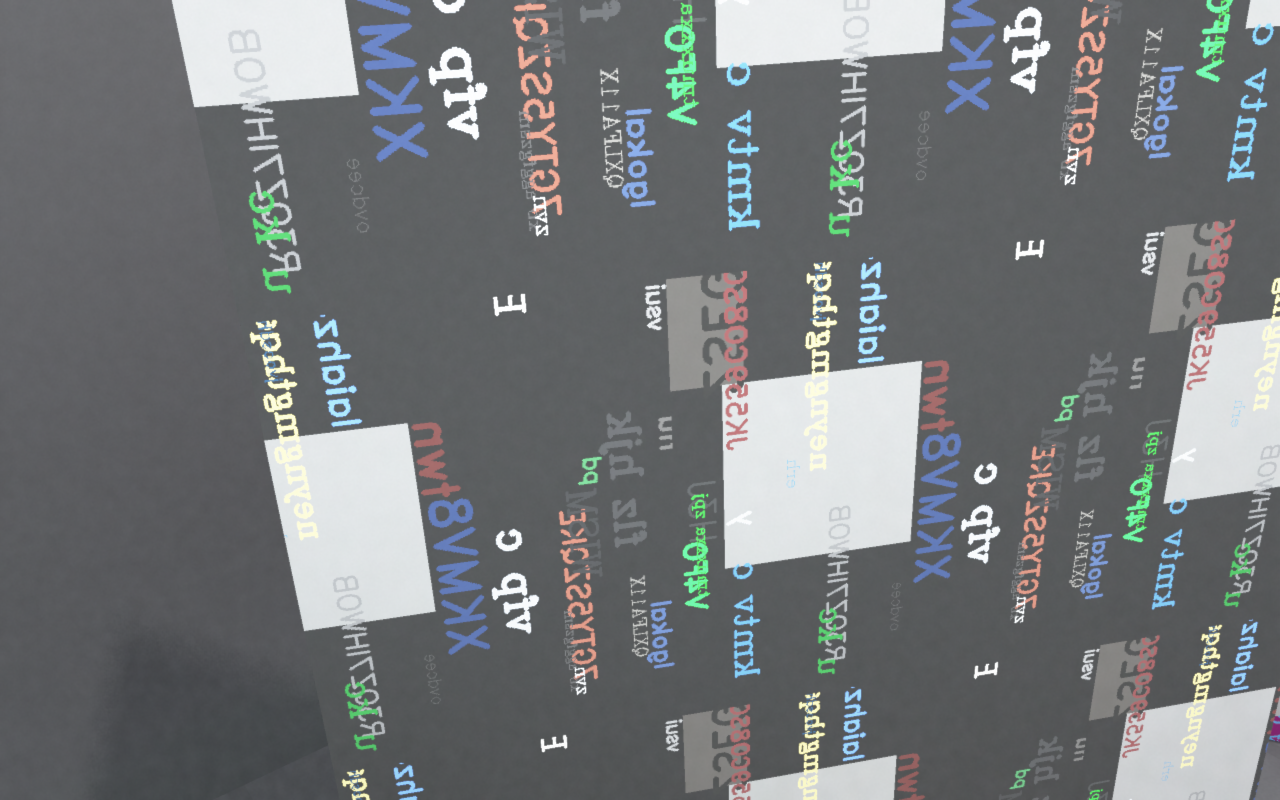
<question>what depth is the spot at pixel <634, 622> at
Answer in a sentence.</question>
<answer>The depth is 18.9 cm.</answer>
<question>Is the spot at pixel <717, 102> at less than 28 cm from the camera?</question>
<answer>yep</answer>
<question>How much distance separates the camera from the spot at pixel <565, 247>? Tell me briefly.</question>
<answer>About 16.0 cm.</answer>
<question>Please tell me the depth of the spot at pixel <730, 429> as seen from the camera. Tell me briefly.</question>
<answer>About 17.8 cm from the camera.</answer>
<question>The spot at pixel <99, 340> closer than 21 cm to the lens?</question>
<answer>nope</answer>
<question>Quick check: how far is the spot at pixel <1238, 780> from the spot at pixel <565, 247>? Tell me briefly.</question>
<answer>Roughly 19.1 cm in a straight line.</answer>
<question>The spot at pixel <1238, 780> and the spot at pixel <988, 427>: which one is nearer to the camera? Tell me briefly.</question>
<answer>the spot at pixel <988, 427></answer>
